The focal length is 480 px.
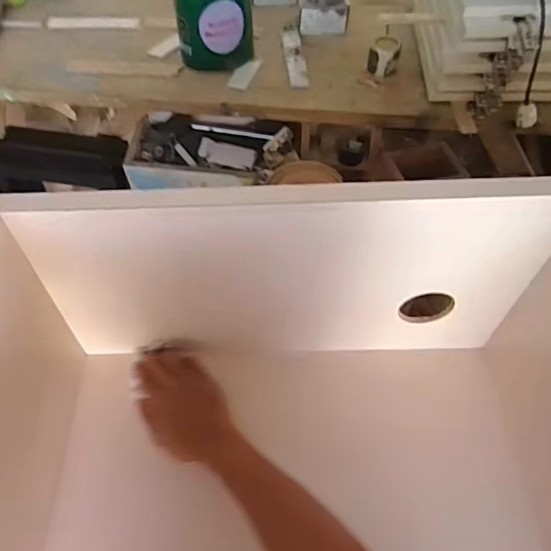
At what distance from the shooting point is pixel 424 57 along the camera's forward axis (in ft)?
3.953

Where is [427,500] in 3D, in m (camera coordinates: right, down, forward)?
(0.189, 0.288, 0.601)

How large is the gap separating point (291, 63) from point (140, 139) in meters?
0.447

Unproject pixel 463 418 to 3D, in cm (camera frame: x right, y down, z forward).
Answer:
(23.2, 18.3, 60.8)

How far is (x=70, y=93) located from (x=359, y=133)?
725mm

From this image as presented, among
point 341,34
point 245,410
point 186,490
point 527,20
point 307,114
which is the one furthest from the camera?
point 341,34

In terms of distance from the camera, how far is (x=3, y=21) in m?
1.316

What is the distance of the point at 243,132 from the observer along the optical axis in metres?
1.335

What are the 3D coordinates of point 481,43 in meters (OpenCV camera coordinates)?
(0.405, -0.458, 1.042)

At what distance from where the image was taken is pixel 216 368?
0.739 m

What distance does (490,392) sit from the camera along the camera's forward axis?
0.602 m

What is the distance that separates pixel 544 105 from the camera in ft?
4.142

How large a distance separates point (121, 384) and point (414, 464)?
0.419 m

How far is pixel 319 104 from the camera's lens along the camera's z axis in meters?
1.139

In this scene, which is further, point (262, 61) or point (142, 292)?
point (262, 61)

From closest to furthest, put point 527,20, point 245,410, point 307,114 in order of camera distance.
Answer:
point 245,410 < point 527,20 < point 307,114

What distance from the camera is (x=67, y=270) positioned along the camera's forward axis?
25.52 inches

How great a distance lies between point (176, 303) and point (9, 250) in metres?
0.301

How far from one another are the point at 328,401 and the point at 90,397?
13.57 inches

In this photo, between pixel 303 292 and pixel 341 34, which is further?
pixel 341 34

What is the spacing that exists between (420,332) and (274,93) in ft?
2.384

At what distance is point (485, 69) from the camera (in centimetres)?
104.6

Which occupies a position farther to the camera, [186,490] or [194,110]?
[194,110]
